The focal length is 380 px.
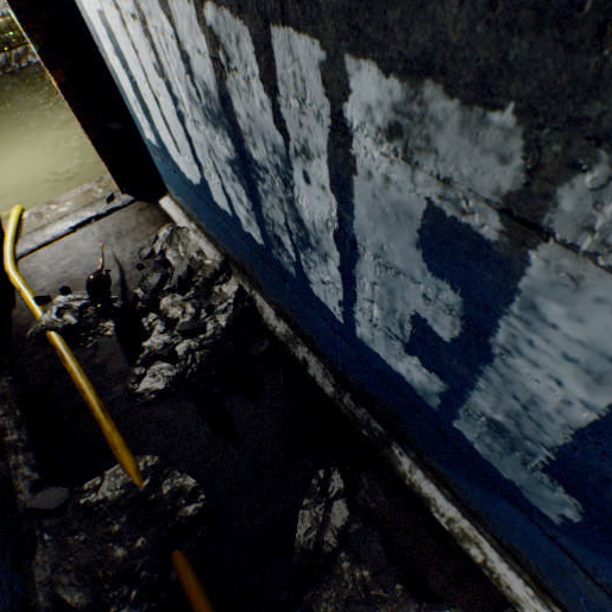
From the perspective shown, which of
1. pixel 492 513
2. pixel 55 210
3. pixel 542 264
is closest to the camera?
pixel 542 264

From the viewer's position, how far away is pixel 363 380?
1.80 m

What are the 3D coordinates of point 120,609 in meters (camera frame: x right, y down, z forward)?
(-0.81, 1.34, 1.64)

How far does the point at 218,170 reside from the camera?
1.86 meters

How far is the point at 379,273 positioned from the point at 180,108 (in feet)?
4.42

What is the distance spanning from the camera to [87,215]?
140 inches

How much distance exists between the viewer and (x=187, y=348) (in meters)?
2.35

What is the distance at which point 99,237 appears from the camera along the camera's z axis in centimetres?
339

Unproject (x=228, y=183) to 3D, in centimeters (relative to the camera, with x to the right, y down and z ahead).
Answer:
(-37, -58, 184)

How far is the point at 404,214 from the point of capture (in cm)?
88

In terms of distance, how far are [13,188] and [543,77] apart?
243 inches

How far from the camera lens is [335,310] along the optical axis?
159 centimetres

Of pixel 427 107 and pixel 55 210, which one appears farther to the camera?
pixel 55 210

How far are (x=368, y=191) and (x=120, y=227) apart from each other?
10.2 feet

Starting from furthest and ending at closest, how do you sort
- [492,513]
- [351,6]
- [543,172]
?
1. [492,513]
2. [351,6]
3. [543,172]

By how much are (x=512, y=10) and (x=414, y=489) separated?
72.0 inches

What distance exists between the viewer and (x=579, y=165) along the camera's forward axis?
0.52 meters

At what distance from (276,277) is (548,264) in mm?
1527

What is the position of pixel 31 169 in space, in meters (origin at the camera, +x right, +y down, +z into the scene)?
(-3.69, -1.83, 5.24)

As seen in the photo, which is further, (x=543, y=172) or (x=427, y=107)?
(x=427, y=107)

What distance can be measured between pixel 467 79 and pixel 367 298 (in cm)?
77

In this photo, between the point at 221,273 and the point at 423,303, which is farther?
the point at 221,273

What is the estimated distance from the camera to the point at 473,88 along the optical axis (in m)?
0.58
